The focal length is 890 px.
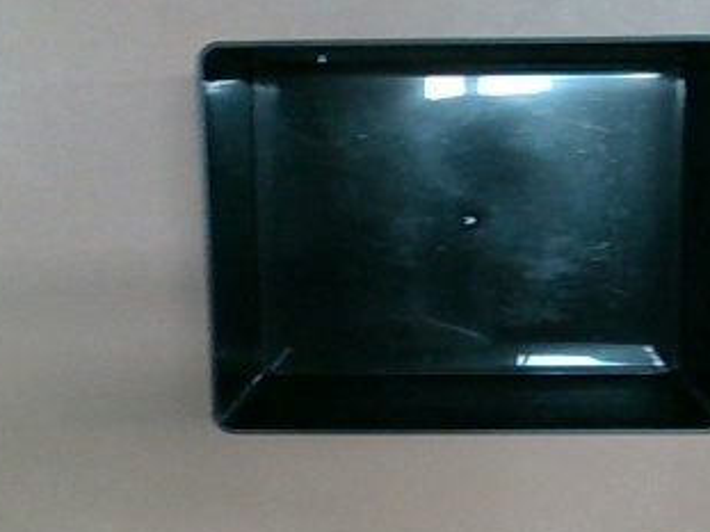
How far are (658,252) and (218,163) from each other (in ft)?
1.019

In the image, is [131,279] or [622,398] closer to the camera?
[622,398]

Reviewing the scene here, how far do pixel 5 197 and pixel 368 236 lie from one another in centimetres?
27.1

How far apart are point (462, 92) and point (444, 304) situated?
153 mm

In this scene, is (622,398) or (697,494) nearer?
(622,398)

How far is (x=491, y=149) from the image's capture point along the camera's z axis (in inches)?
24.35

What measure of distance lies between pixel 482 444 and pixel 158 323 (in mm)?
257

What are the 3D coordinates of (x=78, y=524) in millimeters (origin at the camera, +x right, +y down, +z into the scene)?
(-211, 199, 711)

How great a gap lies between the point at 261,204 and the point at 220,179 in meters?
0.069

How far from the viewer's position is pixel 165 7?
63.8 centimetres

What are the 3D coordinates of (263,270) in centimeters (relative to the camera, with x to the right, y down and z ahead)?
(-6.5, 0.3, 65.6)

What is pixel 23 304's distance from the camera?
689mm

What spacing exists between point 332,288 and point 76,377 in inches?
8.21

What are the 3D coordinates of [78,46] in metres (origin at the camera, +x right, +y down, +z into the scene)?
(-0.197, -0.158, 0.651)

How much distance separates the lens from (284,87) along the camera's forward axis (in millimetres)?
632

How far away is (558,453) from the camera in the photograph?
25.55 inches

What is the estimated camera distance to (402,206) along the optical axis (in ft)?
2.081

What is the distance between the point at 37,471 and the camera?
70.9 centimetres

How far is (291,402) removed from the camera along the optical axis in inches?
24.43

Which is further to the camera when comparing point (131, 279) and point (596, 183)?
point (131, 279)

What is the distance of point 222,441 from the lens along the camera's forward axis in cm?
68.5
